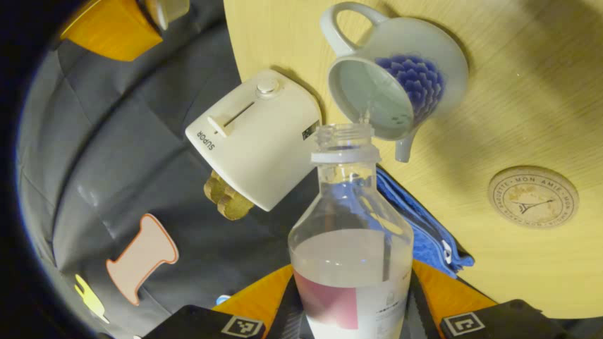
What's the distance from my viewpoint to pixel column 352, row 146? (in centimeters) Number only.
9.4
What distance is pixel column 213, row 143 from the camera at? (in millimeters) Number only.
302
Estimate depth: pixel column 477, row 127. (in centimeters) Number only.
13.6
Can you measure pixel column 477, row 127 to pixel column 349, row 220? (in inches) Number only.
5.5
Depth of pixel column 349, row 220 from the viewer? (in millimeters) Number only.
94
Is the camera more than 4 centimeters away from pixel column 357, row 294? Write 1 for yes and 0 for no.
1
